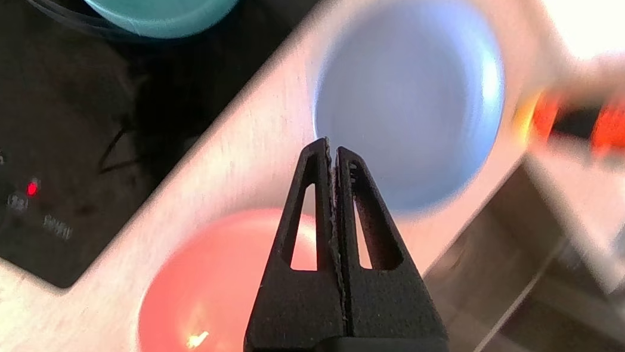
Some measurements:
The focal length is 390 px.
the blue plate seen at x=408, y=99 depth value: 15.2 inches.
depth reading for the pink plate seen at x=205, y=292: 13.4 inches.
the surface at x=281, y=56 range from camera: 12.8 inches.
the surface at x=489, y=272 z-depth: 31.7 inches.
